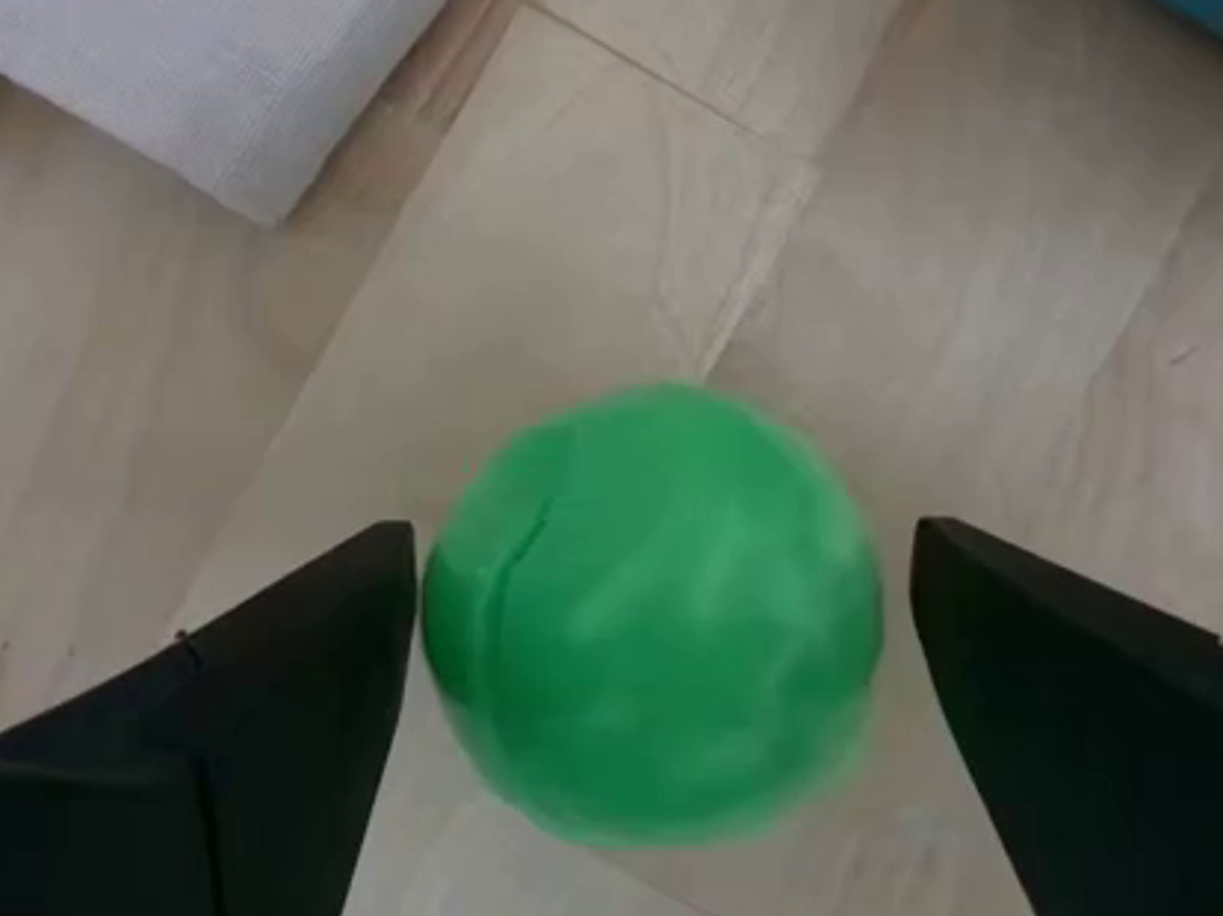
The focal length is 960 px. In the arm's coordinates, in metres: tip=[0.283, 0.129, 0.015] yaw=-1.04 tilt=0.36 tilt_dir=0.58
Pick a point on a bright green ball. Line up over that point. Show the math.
Bright green ball: pixel (651, 613)
Spot straight below the gripper: (659, 554)
Gap right in the picture ≈ -0.002 m
Gap up in the picture ≈ 0.000 m
Picture right, in the arm's axes = (cos(yaw), sin(yaw)) = (cos(-1.04), sin(-1.04)) = (0.506, -0.862)
Picture up, in the arm's axes = (-sin(yaw), cos(yaw)) = (0.862, 0.506)
Move = gap right × picture right + gap up × picture up = -0.002 × (0.506, -0.862) + 0.000 × (0.862, 0.506) = (-0.001, 0.002) m
Goal = tip + move = (0.283, 0.129) + (-0.001, 0.002) = (0.282, 0.131) m
Length of the move = √((-0.001)² + 0.002²) = 0.002 m
Lined up already (within 0.02 m)? 0.002 < 0.02, so yes
